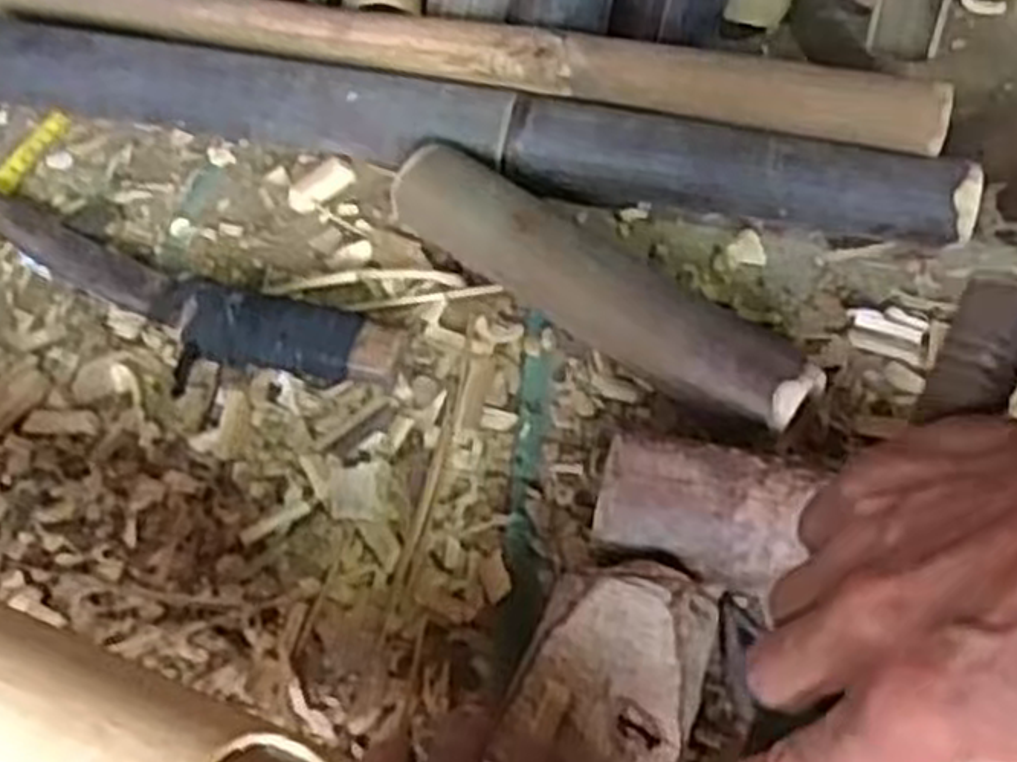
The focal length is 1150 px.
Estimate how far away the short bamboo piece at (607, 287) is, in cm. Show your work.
Opposite edges: (396, 171), (800, 408)
Actual span ≈ 26.4 cm
Span in the image = √((800 - 396)² + (408 - 171)²) = 468 px
Distance = focal length × actual span / span in the image = 1150 × 26.4 / 468 = 64.9 cm
